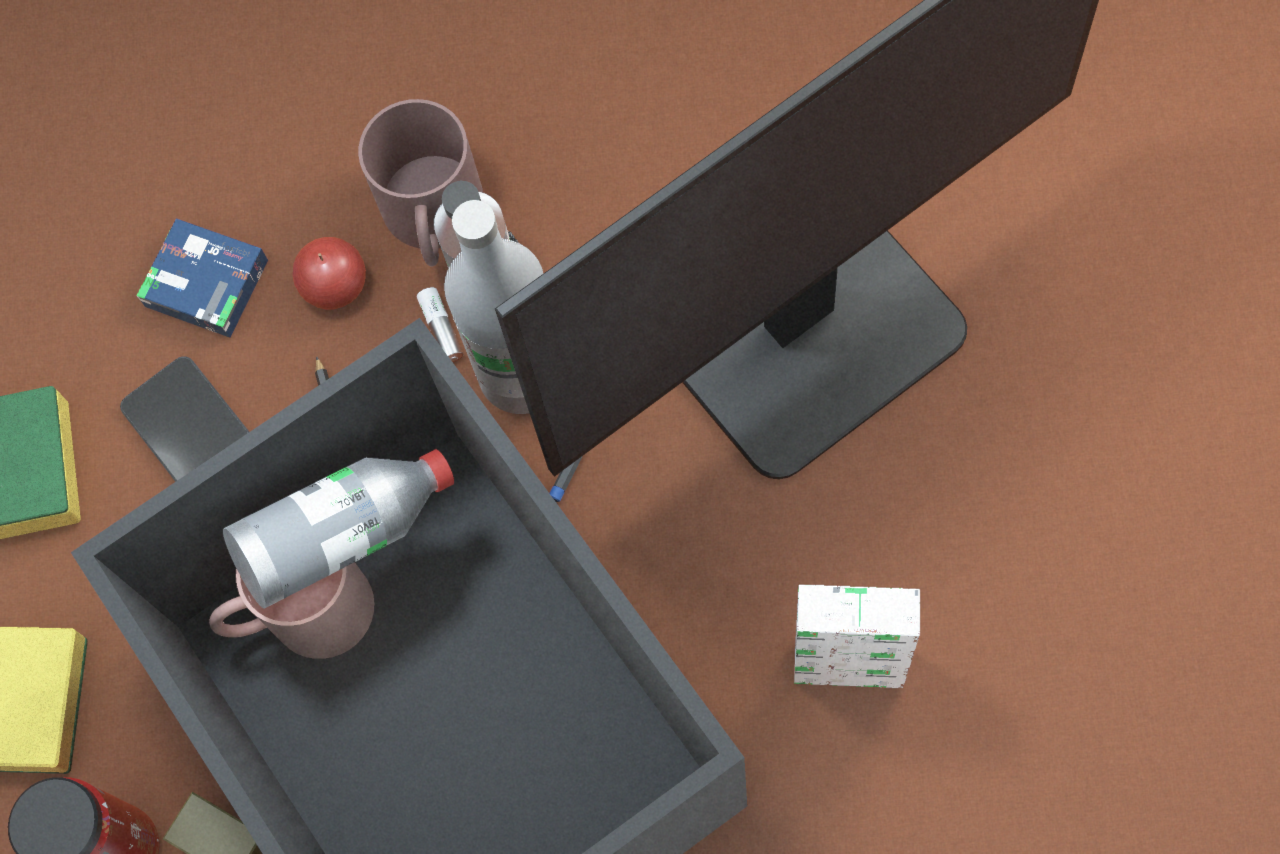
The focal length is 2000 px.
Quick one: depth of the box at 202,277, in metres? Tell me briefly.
Roughly 1.70 m.
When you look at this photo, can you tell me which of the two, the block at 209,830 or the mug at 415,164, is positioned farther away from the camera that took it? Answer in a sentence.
The more distant is the mug.
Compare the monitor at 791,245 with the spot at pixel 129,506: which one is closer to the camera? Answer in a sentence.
The monitor at 791,245 is in front.
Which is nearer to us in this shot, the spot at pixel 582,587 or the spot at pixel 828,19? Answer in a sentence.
The spot at pixel 582,587 is in front.
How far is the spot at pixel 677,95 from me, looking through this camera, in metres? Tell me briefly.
About 1.76 m from the camera.
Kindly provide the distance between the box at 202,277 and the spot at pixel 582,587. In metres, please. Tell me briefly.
About 0.46 m apart.
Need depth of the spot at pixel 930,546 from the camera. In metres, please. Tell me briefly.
Roughly 1.61 m from the viewpoint.
